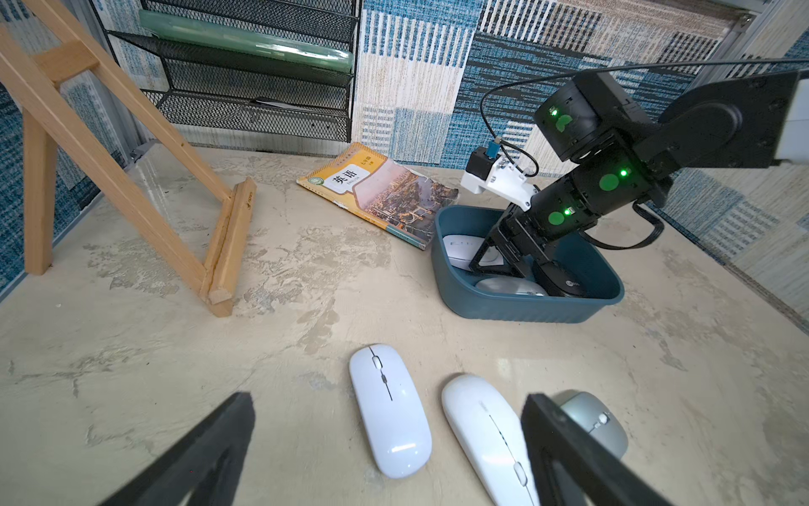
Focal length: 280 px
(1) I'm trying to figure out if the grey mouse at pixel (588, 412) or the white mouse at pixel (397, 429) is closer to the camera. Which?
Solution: the white mouse
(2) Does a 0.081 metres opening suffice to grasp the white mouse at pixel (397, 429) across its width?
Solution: yes
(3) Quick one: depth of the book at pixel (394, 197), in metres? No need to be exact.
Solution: 0.51 metres
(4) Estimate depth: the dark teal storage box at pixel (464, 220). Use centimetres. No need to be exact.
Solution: 43 centimetres
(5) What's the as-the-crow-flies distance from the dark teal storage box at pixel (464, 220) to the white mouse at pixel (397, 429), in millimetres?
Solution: 284 millimetres
